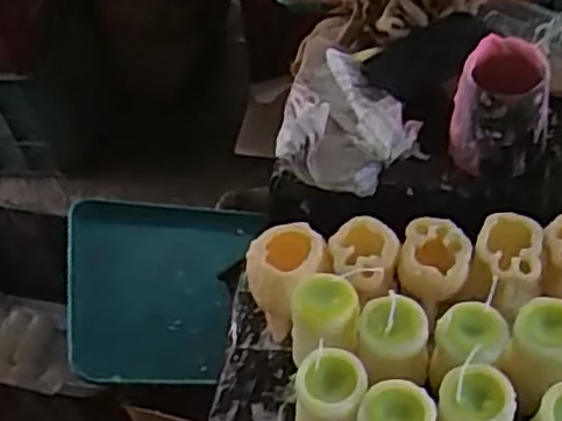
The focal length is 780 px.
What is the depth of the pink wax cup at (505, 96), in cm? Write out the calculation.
Opposite edges: (499, 35), (499, 173)
Actual size ≈ 14.0 cm
Size in the image = 173 − 35 = 138 px
Distance from the camera = focal length × actual size ÷ size in the image = 780 × 14.0 ÷ 138 = 79.1 cm
